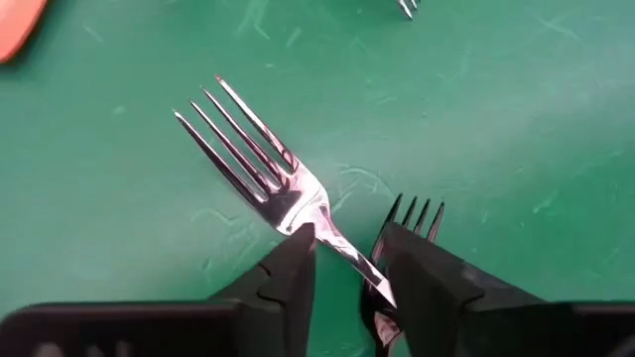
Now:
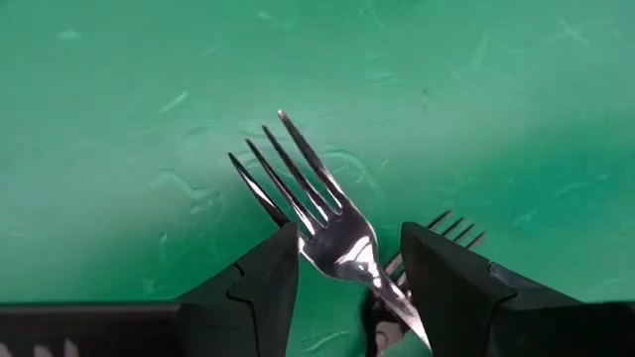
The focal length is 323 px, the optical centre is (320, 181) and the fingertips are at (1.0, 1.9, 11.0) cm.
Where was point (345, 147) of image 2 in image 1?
[358, 164]
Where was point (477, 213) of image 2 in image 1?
[494, 207]
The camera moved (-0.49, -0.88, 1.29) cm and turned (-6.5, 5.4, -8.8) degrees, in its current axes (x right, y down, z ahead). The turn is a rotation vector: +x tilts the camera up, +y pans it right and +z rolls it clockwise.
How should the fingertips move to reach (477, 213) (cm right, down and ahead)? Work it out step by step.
Same point in image 1: (494, 207)
Lens distortion: small
With the camera's turn undone = (494, 207) rotated by (6.5, -5.4, 8.8) degrees = (453, 193)
Shift in x = 453 − 477 = -24 px
Pixels from centre = 453 − 320 = 133 px
Depth = (focal length × move right − pixels from centre × move ahead) ÷ shift = (323 × (-0.49) − 133 × 1.29) ÷ (-24) = (-158.27 − 171.57) ÷ (-24) = -329.84 ÷ (-24) = 13.7 cm
Right of the camera = (x − centre x) × depth ÷ focal length = (477 − 320) × 13.7 ÷ 323 = 6.7 cm
Down from the camera = (y − centre y) × depth ÷ focal length = (213 − 181) × 13.7 ÷ 323 = 1.4 cm
From the fingertips = (right, down, depth) − fingertips = (6.7, 1.4, 13.7) − (1.0, 1.9, 11.0) = (5.7, -0.5, 2.7) cm
Is that point where the fingertips would close? no
